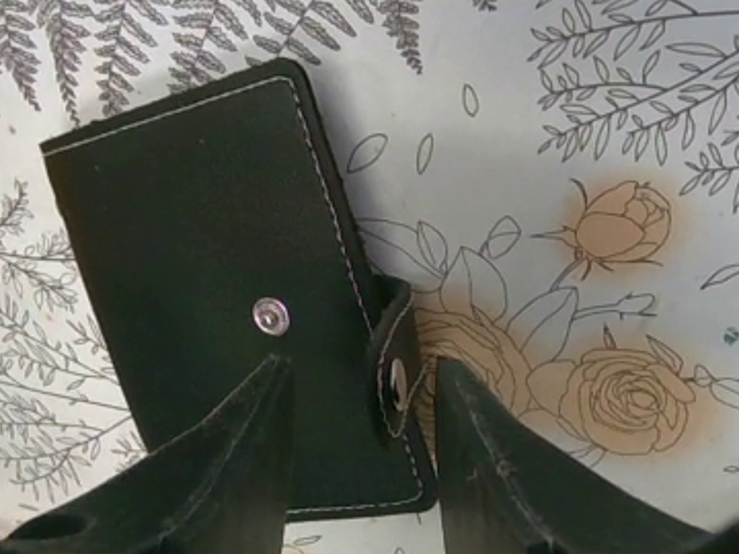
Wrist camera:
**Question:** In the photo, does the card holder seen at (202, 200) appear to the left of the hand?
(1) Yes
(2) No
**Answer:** 1

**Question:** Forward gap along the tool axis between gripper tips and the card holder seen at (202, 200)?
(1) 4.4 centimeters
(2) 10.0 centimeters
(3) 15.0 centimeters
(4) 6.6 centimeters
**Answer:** 1

